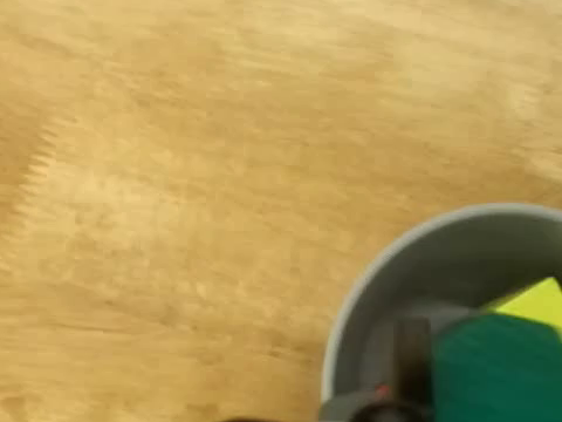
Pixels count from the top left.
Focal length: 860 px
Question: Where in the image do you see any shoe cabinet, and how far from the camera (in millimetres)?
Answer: No shoe cabinet in view.

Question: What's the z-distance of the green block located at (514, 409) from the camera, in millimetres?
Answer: ~194 mm.

